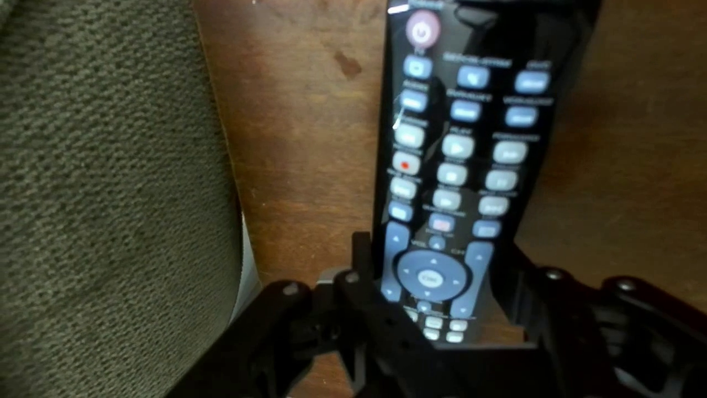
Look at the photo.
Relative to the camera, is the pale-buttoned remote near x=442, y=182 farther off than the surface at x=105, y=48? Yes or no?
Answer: no
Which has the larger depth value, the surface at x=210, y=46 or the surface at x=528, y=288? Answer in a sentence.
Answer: Between the surface at x=210, y=46 and the surface at x=528, y=288, the more distant from the lens is the surface at x=210, y=46.
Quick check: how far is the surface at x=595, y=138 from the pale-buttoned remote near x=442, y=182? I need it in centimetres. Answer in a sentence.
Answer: From the surface at x=595, y=138 to the pale-buttoned remote near x=442, y=182 it is 6.8 centimeters.
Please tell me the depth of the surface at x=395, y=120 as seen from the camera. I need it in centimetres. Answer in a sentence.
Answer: Relative to the camera, the surface at x=395, y=120 sits at a depth of 11.3 centimeters.
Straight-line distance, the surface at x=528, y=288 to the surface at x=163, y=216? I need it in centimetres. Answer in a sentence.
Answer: A string stretched from the surface at x=528, y=288 to the surface at x=163, y=216 would measure 14.2 centimeters.
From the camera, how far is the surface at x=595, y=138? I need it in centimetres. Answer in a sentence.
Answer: From the viewpoint of this photo, the surface at x=595, y=138 is 14.5 centimeters away.
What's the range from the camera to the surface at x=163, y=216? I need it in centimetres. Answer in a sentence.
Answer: The depth of the surface at x=163, y=216 is 17.0 centimeters.
